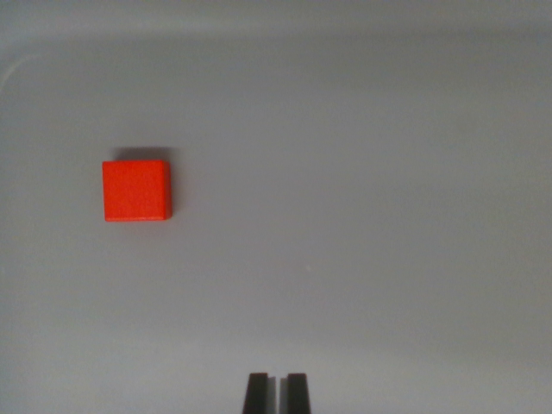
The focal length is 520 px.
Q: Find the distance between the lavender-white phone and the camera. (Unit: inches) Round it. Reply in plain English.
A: I don't see any lavender-white phone in this image.
Q: Depth to the red block, please. (Unit: inches) Round it. Reply in plain English.
A: Approximately 15 inches.
